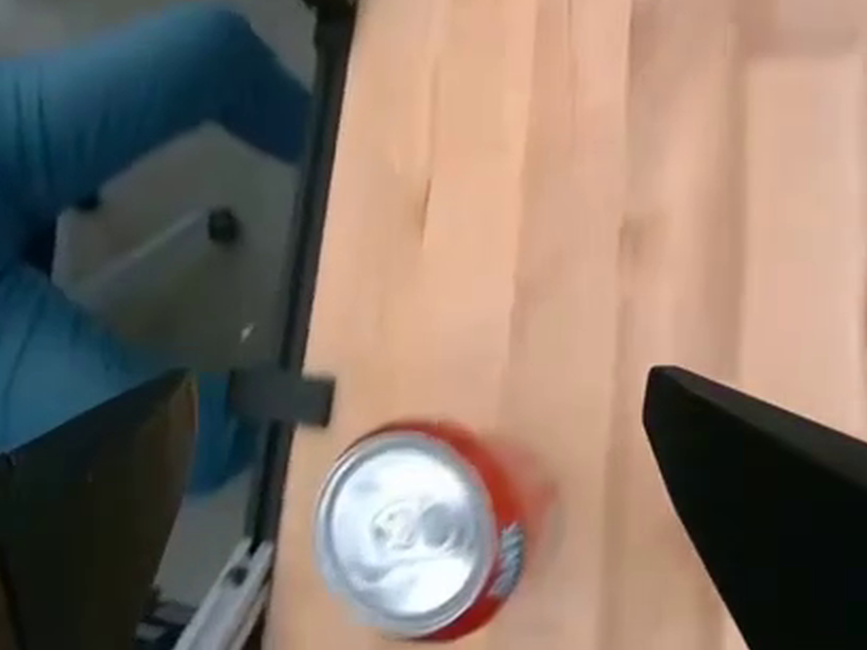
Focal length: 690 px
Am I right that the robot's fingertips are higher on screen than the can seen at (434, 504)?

Yes.

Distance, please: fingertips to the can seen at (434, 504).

97 mm in a straight line.

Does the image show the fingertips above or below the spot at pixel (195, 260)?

The fingertips appear below the spot at pixel (195, 260) in the image.

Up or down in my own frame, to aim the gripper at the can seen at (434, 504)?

The gripper should go down.

